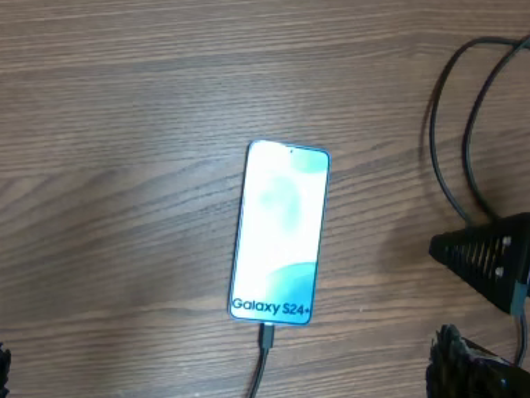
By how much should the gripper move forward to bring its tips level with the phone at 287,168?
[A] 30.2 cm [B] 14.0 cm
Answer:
A
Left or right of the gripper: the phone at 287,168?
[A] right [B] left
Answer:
A
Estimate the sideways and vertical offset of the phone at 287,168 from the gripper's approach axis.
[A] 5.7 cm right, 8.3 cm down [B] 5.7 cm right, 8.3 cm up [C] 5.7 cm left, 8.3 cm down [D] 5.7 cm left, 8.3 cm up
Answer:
A
